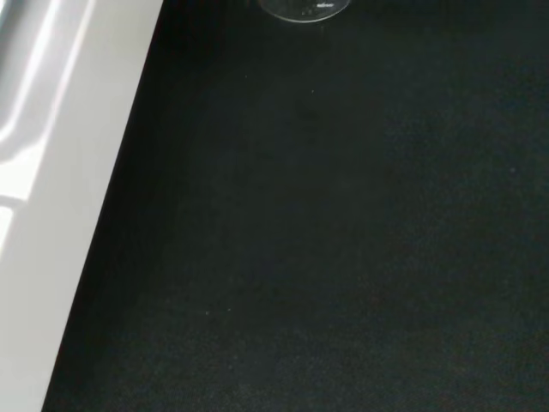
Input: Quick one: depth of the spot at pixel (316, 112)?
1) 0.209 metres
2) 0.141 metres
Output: 1
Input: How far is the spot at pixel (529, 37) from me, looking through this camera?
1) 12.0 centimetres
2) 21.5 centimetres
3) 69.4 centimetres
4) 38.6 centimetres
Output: 2
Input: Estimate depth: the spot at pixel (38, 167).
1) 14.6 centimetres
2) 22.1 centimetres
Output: 1
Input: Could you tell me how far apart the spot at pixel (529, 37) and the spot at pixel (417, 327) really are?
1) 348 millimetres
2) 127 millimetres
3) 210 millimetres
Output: 2
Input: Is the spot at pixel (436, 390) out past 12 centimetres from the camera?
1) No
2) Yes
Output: 2
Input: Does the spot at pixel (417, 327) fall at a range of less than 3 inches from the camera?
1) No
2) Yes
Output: 1
